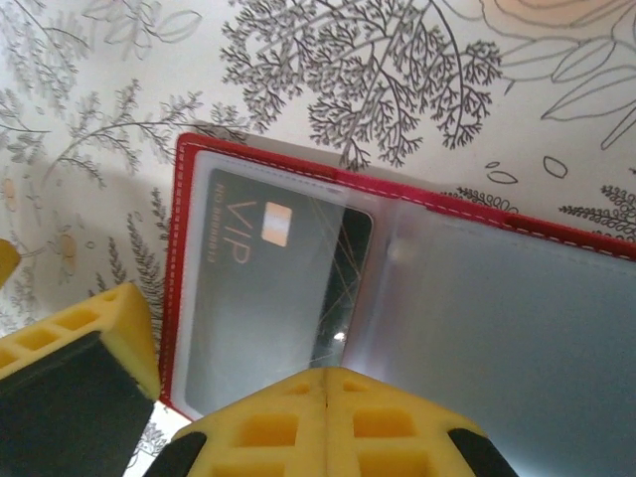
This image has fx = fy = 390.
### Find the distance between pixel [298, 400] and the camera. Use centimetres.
roughly 7.3 centimetres

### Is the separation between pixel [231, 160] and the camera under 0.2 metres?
yes

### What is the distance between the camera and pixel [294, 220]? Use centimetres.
roughly 11.1 centimetres

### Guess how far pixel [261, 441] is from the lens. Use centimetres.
roughly 7.2 centimetres

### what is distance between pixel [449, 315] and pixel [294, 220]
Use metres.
roughly 0.049 metres

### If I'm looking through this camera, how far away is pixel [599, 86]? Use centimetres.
roughly 7.5 centimetres

